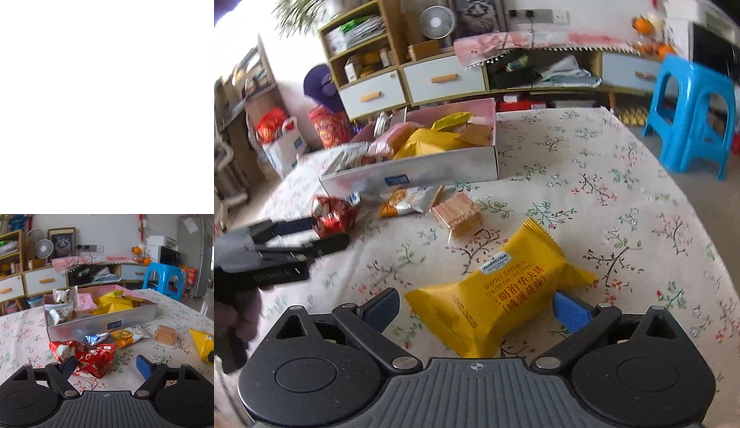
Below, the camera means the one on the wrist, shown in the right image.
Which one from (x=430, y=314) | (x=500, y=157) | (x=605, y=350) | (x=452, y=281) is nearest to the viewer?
(x=605, y=350)

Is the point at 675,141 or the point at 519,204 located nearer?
the point at 519,204

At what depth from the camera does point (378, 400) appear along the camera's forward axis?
40 mm

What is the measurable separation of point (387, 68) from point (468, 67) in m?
0.401

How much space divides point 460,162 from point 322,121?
4.698 feet

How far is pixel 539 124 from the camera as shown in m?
0.388

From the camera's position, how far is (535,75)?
3.061 ft

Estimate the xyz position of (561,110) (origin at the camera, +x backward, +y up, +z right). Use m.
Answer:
(-0.423, 0.242, 0.166)

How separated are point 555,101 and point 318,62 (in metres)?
1.496

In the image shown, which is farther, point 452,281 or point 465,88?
point 465,88

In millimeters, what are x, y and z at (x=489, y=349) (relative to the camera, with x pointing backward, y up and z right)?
(-132, -68, 7)

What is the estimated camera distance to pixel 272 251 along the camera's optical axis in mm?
149

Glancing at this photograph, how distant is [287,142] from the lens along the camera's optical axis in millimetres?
1240

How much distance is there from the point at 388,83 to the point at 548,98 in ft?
2.584

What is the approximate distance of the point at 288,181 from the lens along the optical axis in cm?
46.5

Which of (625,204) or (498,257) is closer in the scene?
(498,257)

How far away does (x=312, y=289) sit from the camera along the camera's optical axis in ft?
0.732

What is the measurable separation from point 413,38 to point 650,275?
52.34 inches

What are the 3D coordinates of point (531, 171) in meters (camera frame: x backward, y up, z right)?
(-0.294, 0.077, 0.066)

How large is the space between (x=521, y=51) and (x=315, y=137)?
5.137ft

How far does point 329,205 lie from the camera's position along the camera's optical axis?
0.907ft

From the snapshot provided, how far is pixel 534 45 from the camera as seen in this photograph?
818mm

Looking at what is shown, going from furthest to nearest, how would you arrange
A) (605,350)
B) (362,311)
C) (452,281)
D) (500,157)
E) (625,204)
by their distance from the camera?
(500,157), (625,204), (452,281), (362,311), (605,350)
